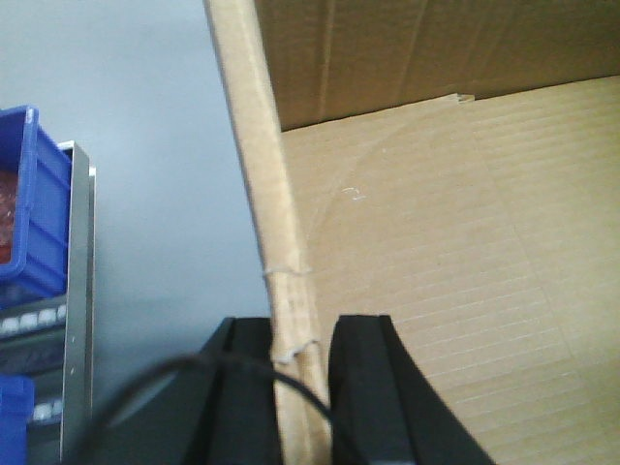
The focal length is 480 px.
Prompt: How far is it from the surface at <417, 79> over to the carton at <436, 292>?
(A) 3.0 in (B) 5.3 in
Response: (B) 5.3 in

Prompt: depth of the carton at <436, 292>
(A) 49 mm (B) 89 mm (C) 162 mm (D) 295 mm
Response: (D) 295 mm

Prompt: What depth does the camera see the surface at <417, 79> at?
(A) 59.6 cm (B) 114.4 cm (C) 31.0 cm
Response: (C) 31.0 cm

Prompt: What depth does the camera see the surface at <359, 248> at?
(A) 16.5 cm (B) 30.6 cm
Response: (B) 30.6 cm

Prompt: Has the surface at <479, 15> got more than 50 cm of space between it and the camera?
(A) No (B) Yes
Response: (A) No

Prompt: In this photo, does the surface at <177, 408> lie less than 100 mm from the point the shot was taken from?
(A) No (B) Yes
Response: (B) Yes

